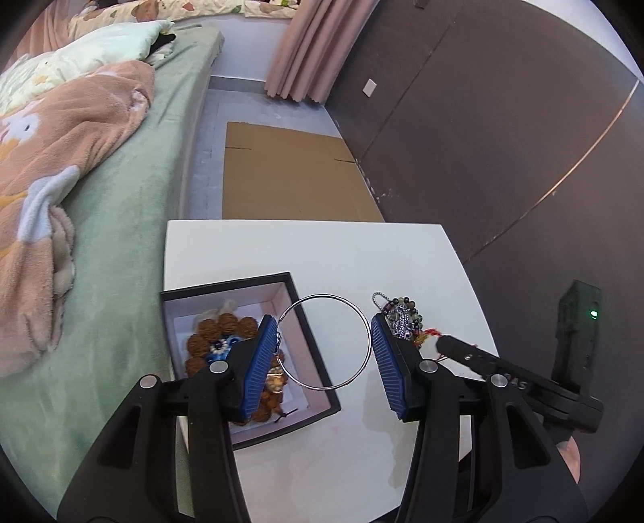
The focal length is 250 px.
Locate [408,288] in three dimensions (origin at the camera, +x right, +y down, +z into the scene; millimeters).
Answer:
(117, 41, 321)

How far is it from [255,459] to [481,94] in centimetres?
104.5

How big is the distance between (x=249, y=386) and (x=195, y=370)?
111mm

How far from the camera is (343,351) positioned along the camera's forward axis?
9.52 inches

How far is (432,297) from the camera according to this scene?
33.0 centimetres

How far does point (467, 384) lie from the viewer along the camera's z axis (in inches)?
2.69

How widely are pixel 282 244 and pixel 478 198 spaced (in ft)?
2.313

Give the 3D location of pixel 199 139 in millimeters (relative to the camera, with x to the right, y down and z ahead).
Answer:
(-570, -550, 951)

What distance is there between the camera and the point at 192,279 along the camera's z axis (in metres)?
0.218

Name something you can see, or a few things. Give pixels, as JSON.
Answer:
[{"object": "thin silver hoop", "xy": [327, 342]}]

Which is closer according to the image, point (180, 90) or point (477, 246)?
point (180, 90)

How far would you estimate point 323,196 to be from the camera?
103.7 cm

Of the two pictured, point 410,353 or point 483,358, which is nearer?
point 410,353

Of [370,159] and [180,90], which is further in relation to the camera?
[370,159]

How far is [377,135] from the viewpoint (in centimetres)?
110.6

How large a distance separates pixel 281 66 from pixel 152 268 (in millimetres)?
1443

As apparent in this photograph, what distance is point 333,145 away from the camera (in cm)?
130.0

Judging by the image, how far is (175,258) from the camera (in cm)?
22.0
